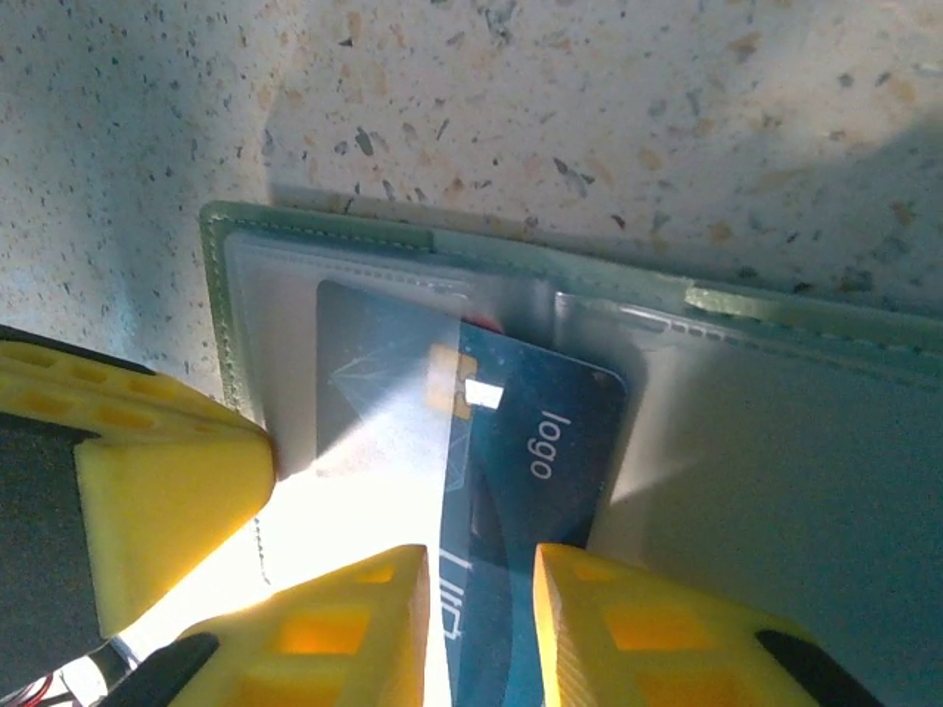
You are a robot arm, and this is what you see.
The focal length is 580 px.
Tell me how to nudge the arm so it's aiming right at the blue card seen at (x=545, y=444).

Right 0.9 cm, then up 2.2 cm

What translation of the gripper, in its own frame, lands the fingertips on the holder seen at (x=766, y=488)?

Right 3.7 cm, then up 2.4 cm, then back 0.9 cm

